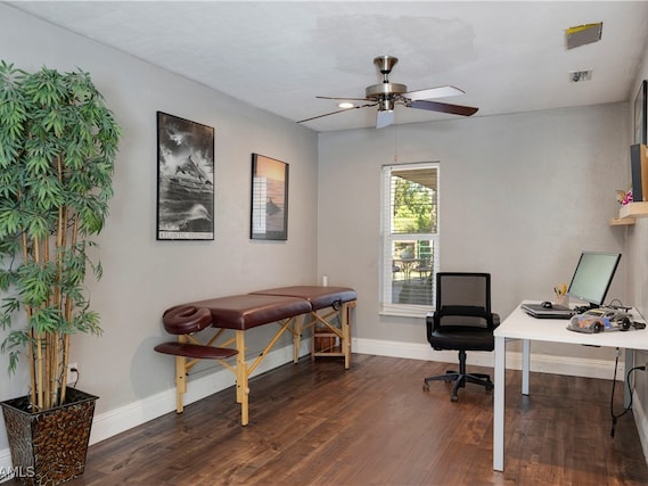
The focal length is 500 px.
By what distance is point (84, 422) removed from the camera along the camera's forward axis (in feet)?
8.50

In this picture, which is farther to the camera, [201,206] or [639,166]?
[201,206]

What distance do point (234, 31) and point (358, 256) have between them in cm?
313

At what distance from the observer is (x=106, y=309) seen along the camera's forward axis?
314 cm

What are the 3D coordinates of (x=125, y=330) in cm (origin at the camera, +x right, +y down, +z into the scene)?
(-131, 58, 327)

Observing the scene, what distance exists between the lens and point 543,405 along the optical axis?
12.3ft

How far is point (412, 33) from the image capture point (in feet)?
9.76

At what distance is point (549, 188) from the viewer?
15.5 feet

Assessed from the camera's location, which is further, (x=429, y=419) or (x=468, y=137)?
(x=468, y=137)

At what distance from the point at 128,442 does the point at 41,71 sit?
219 cm

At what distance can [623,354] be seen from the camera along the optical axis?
441cm

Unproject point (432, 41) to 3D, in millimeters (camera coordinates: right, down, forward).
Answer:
(672, -1253, 3098)

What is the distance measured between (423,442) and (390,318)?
7.79 ft

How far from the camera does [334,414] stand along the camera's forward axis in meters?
3.55

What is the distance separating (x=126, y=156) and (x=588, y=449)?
3401mm

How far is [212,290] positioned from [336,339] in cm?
175

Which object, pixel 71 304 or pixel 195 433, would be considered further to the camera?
pixel 195 433

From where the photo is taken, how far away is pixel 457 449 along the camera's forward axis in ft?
9.72

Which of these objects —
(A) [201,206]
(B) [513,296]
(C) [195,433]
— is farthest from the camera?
(B) [513,296]

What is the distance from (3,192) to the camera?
91.4 inches

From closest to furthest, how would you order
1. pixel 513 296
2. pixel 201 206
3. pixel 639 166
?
pixel 639 166 < pixel 201 206 < pixel 513 296

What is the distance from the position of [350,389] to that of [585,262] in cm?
207

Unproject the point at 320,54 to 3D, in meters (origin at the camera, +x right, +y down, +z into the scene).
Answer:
(-0.02, -1.25, 3.28)
